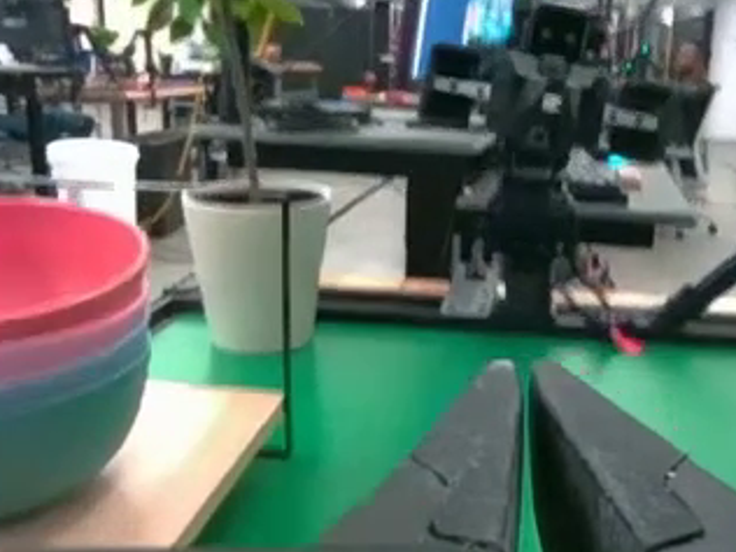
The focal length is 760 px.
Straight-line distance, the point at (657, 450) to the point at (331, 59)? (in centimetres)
About 589 cm.
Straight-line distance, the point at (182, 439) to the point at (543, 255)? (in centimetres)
About 40 cm.
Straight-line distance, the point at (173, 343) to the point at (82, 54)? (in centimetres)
About 457 cm.
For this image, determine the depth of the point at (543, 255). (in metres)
About 0.72 m.
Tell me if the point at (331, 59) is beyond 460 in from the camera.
No.
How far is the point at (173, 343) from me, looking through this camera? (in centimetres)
About 72 cm.
